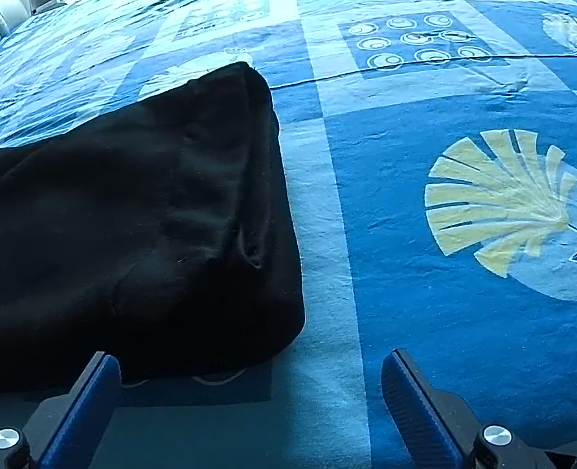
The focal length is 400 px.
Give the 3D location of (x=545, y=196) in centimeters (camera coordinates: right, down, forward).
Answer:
(14.6, -2.3, 19.1)

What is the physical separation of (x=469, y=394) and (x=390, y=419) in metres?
0.03

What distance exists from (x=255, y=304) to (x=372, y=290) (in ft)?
0.20

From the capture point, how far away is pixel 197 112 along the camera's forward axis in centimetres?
21.1

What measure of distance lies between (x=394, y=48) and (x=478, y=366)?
1.006ft

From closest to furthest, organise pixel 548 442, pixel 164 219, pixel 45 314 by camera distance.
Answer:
pixel 548 442
pixel 45 314
pixel 164 219

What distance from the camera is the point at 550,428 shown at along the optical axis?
0.385 ft

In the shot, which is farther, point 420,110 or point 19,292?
point 420,110

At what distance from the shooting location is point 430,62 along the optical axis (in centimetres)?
31.3

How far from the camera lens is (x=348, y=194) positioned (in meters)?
0.22

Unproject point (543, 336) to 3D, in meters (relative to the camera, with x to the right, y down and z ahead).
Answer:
(0.111, 0.042, 0.143)

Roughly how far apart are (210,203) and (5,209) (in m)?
0.16

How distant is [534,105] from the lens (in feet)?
0.82

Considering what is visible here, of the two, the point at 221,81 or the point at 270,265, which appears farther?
the point at 221,81

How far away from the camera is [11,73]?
0.71m

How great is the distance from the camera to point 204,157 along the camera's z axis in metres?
0.19

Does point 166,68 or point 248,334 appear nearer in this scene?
point 248,334

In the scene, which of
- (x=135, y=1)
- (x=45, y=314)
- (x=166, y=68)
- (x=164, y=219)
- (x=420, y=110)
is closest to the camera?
(x=45, y=314)

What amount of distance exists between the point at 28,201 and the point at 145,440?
0.17 metres

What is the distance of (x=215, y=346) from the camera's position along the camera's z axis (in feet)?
0.49

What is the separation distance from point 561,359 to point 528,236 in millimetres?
67

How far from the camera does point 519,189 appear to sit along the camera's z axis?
0.20m

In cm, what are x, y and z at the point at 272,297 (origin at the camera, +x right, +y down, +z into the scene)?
(-0.5, 2.2, 14.3)
